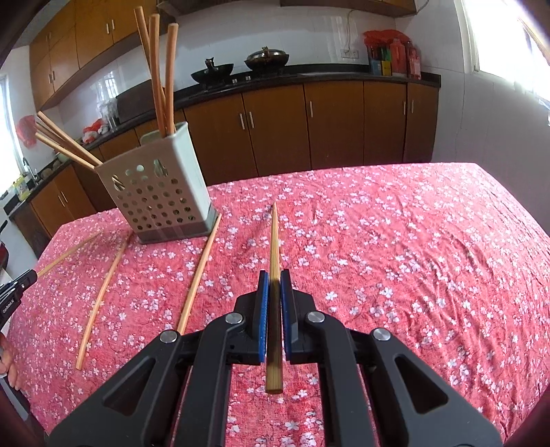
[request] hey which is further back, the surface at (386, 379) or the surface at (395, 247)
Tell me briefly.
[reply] Probably the surface at (395, 247).
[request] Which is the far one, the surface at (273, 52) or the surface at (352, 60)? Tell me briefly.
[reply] It's the surface at (352, 60).
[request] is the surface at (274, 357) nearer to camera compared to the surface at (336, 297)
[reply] yes
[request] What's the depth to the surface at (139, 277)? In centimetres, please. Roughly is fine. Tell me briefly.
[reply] The surface at (139, 277) sits about 24cm away.
